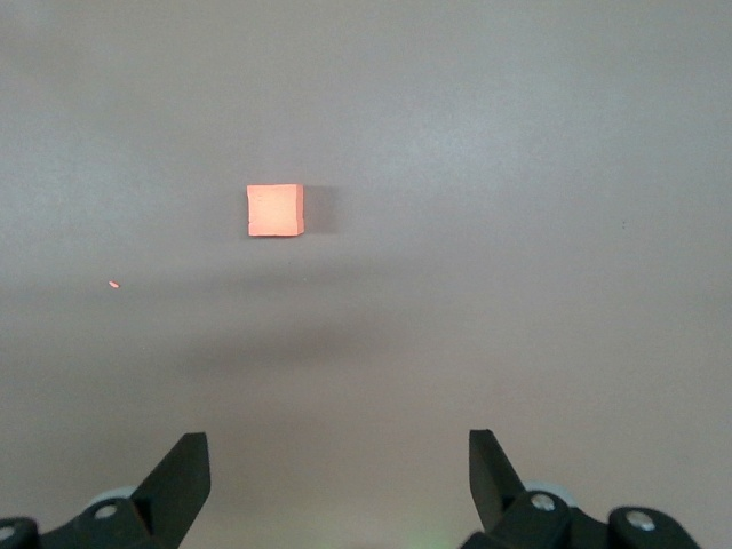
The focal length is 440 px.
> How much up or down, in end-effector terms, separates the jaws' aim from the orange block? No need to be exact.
10 cm up
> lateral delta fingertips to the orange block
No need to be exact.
10 cm left
